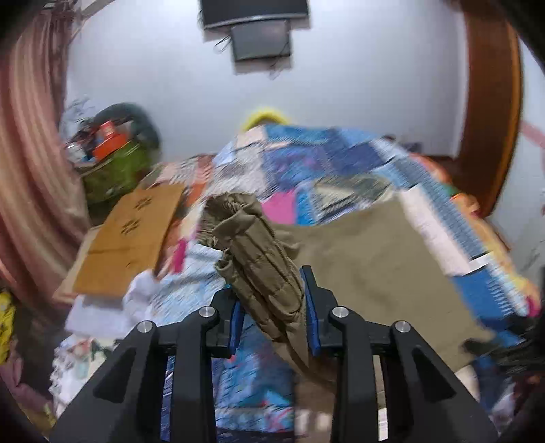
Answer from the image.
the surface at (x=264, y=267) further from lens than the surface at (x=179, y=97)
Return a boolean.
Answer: False
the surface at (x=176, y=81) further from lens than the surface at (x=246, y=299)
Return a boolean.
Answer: True
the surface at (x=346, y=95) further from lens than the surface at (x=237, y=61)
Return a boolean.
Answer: True
